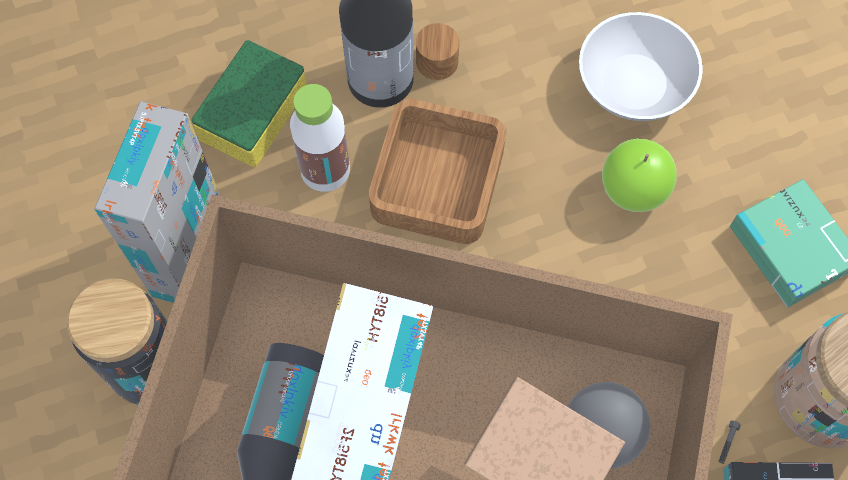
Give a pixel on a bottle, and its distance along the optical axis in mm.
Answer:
[319,139], 924 mm

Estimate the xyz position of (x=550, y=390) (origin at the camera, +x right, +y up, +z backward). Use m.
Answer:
(0.103, -0.123, -0.940)

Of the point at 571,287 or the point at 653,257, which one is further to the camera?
the point at 653,257

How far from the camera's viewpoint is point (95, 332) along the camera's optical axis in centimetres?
82.1

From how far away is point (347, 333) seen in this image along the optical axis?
822 millimetres

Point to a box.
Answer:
(793, 242)

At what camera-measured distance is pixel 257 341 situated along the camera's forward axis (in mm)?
956

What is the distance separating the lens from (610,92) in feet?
3.42

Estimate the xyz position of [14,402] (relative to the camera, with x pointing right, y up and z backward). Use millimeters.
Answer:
(-335, -133, -939)

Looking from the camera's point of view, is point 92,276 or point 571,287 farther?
point 92,276

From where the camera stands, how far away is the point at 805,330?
96.2cm

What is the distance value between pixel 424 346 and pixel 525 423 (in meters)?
0.16

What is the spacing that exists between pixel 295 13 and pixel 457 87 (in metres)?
0.17

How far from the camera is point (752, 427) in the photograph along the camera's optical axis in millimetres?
931

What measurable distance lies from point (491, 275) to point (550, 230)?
14.7cm

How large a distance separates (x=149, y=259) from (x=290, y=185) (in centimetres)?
17.7

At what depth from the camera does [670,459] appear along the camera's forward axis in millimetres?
917

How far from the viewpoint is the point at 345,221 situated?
100.0 cm

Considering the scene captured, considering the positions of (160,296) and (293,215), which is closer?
(293,215)
